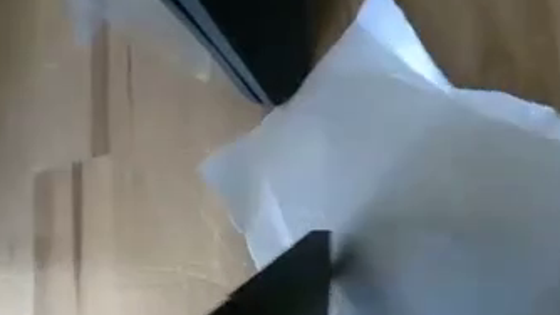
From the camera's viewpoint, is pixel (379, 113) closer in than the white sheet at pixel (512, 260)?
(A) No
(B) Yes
A
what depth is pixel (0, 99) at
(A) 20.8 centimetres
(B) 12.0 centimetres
A
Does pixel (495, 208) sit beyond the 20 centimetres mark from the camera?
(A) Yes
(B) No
B
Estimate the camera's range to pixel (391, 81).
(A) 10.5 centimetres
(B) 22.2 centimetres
A
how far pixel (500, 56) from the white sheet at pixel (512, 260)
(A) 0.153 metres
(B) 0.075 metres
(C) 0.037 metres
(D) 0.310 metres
C
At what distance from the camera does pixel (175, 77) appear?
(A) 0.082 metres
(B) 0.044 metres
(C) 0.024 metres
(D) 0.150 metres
D
